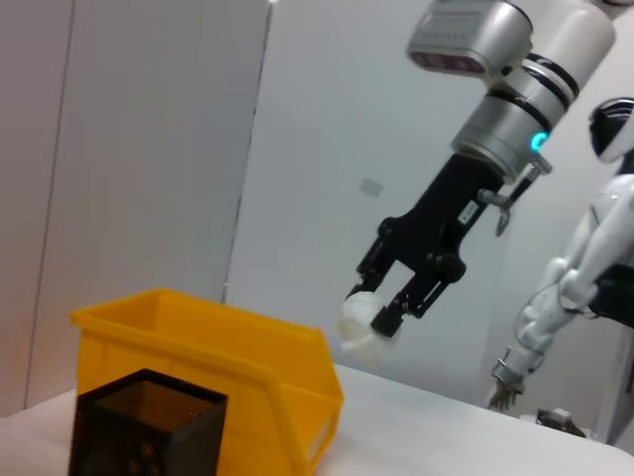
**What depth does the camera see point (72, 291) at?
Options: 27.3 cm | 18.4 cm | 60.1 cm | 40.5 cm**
60.1 cm

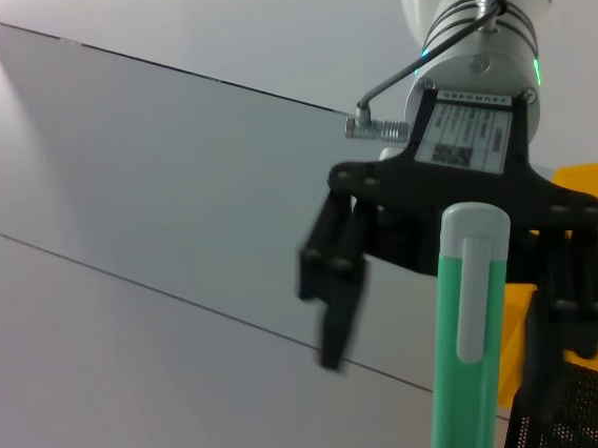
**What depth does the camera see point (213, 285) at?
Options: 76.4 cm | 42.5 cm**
76.4 cm

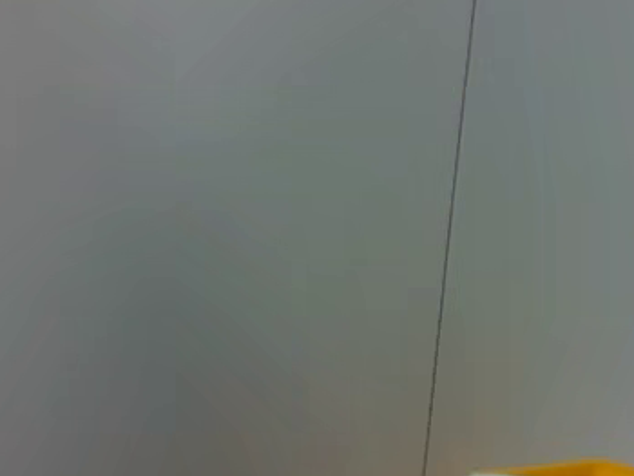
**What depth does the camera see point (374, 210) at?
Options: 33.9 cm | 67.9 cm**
67.9 cm

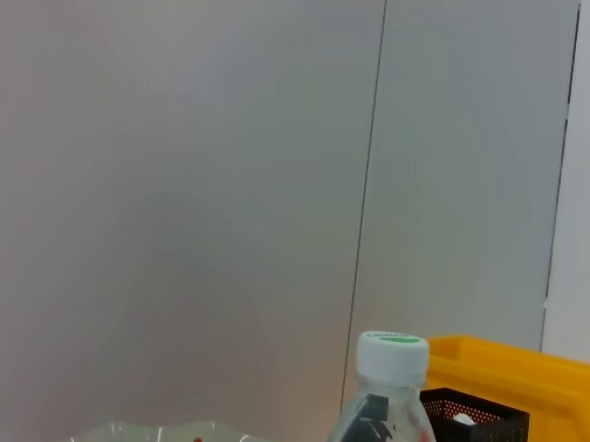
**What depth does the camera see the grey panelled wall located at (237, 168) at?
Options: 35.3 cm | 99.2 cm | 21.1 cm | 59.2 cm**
59.2 cm

